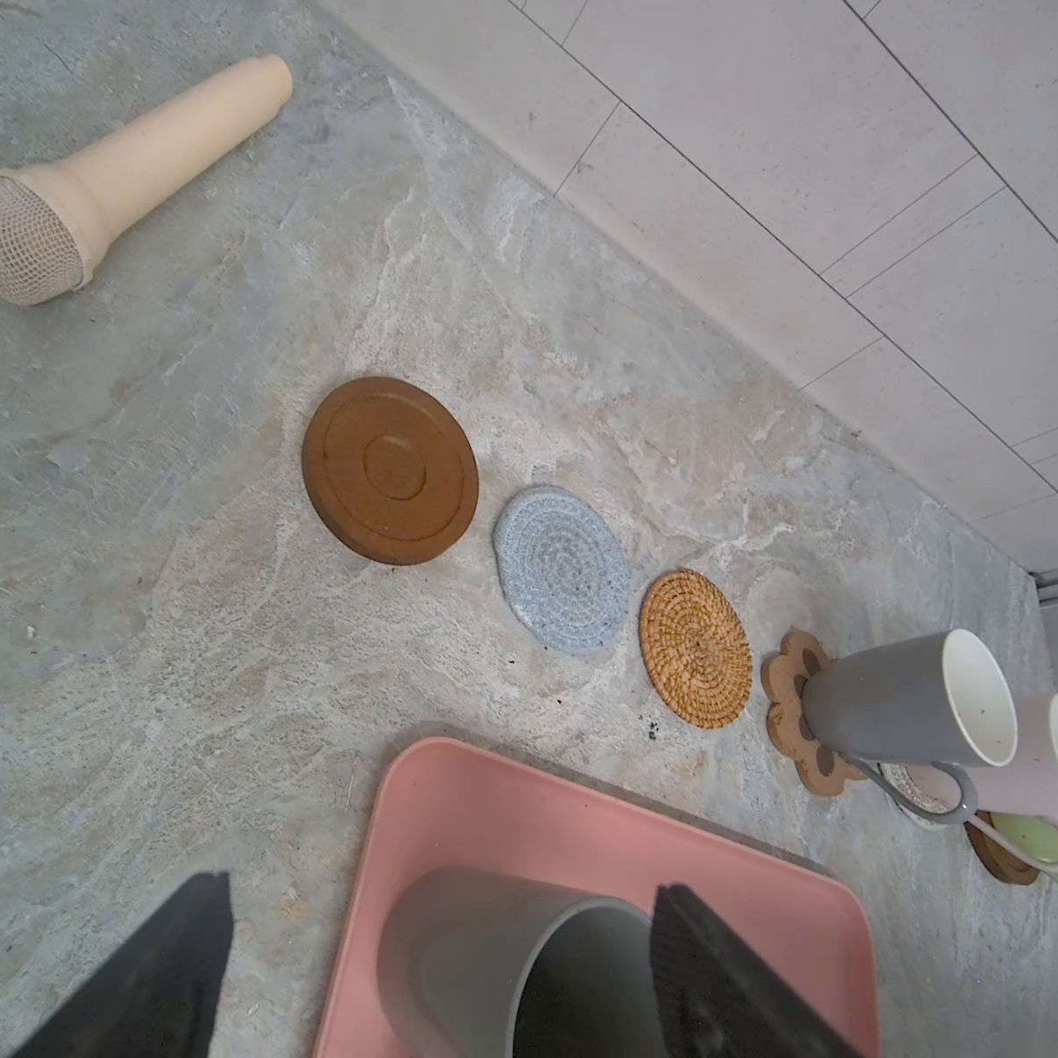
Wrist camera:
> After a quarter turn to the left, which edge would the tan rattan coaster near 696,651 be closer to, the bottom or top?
Top
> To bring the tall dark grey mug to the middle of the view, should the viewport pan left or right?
Right
